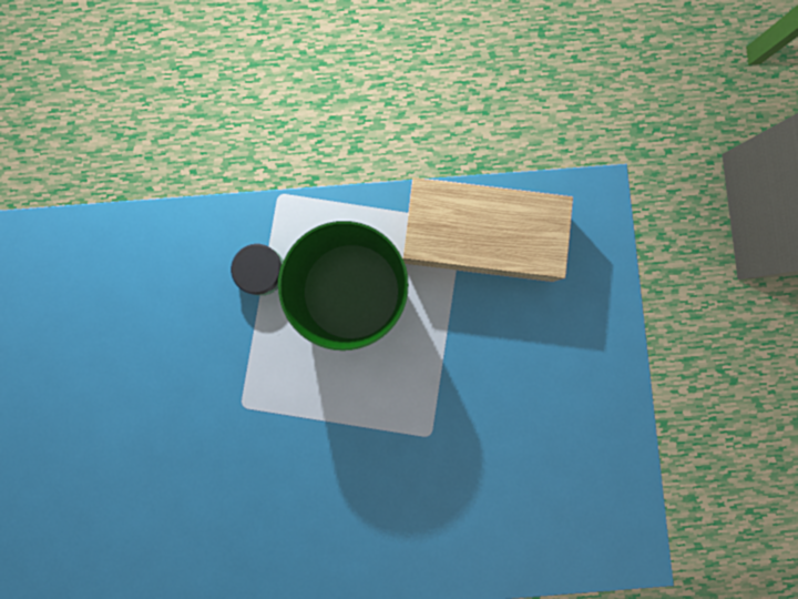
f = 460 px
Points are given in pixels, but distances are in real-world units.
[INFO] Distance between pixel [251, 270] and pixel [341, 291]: 15 cm
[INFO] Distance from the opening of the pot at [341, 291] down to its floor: 11 cm
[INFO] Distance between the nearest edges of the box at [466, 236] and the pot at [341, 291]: 1 cm
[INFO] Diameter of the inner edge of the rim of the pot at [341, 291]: 18 cm
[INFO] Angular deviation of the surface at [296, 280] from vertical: 8°
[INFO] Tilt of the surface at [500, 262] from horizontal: 0°
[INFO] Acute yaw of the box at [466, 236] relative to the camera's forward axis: 83°
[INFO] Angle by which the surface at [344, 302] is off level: 0°
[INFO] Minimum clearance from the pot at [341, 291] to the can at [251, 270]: 3 cm
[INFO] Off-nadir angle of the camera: 4°
